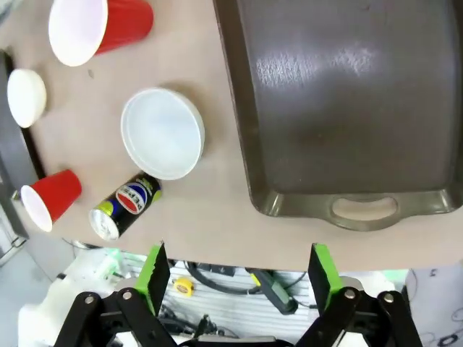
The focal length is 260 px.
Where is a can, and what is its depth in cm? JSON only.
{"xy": [119, 210], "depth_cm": 31.8}
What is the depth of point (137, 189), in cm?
35.4
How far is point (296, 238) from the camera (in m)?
0.36
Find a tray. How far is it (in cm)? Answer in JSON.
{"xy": [346, 86], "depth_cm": 25.1}
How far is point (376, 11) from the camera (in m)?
0.20
